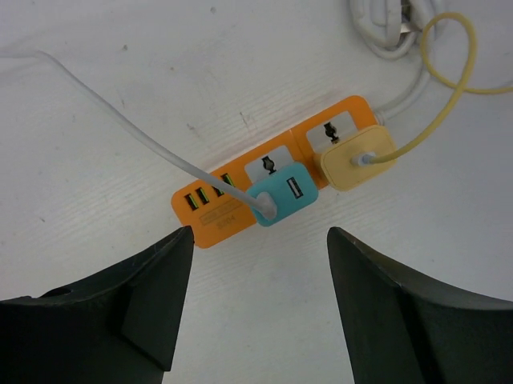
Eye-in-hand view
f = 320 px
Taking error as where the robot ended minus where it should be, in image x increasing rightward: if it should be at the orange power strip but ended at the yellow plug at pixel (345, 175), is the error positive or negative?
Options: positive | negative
positive

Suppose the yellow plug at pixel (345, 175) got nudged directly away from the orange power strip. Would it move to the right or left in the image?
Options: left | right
right

